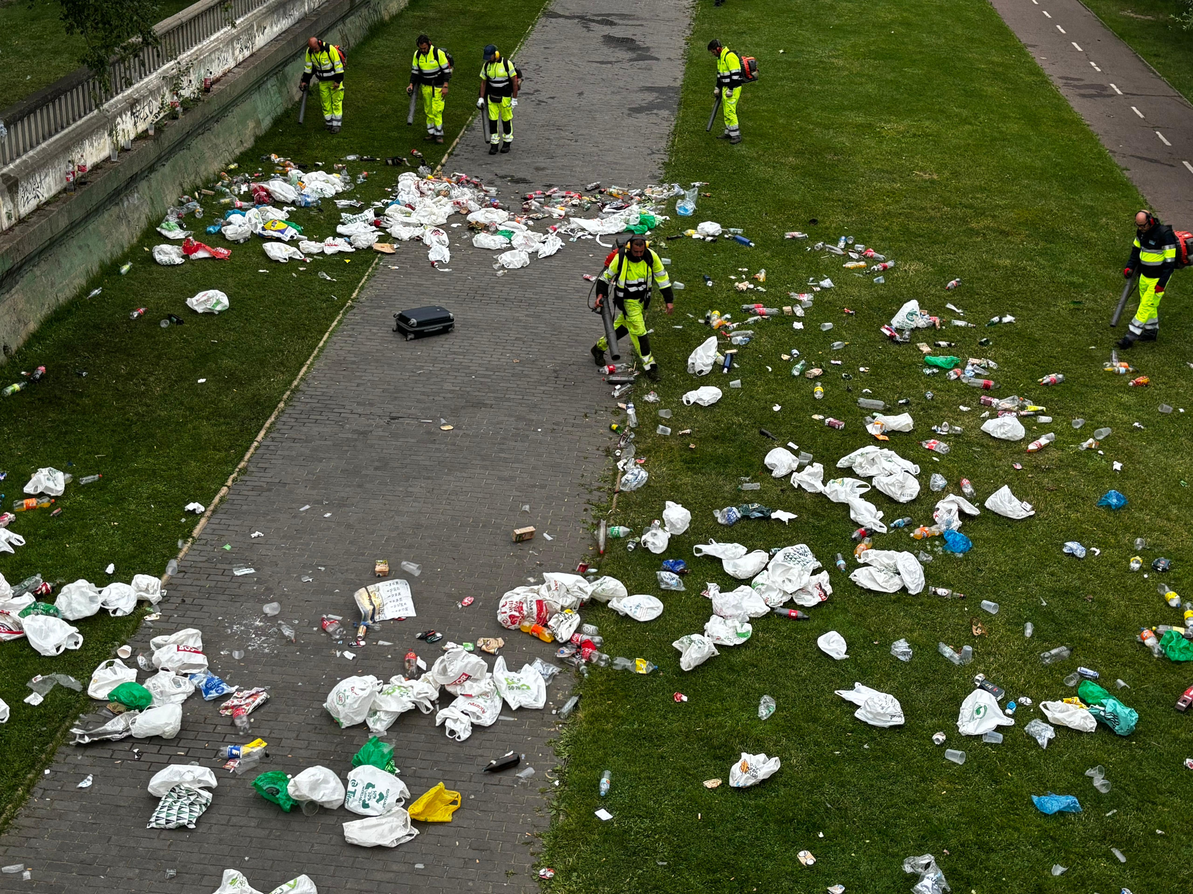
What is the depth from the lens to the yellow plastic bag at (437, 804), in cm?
797.7
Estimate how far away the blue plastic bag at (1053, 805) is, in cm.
806.2
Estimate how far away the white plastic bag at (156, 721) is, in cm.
846.1
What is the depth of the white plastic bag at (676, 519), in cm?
1078.1
